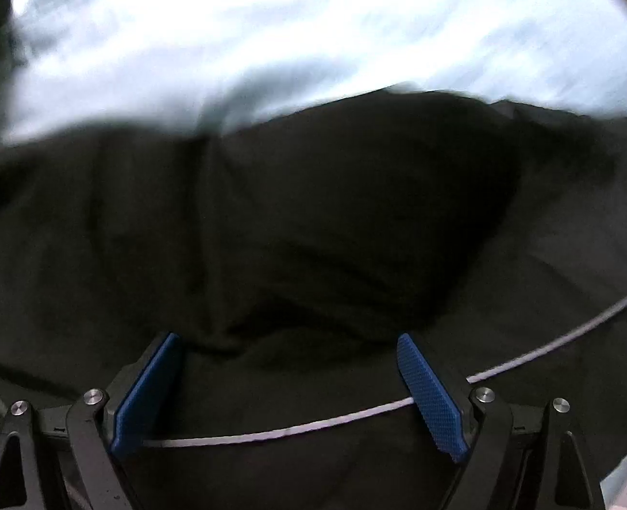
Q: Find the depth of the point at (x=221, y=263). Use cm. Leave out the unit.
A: 10.4
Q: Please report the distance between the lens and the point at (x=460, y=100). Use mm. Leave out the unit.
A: 113
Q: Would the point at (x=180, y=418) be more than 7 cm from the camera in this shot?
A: yes
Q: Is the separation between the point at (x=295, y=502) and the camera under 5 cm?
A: no
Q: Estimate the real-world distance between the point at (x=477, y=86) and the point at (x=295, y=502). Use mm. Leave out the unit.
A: 200
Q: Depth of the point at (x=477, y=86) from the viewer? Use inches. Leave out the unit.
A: 4.7
